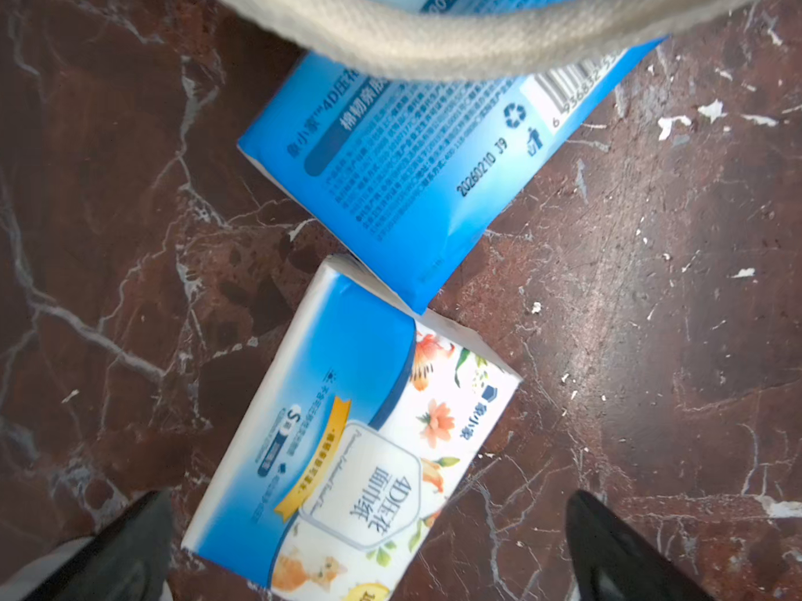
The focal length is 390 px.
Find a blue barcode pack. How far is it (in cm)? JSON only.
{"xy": [423, 154], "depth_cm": 13.5}
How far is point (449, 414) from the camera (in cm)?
15.0
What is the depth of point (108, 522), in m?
0.239
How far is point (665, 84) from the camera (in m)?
0.197
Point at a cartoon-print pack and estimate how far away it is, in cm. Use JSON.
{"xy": [349, 473], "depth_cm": 15.5}
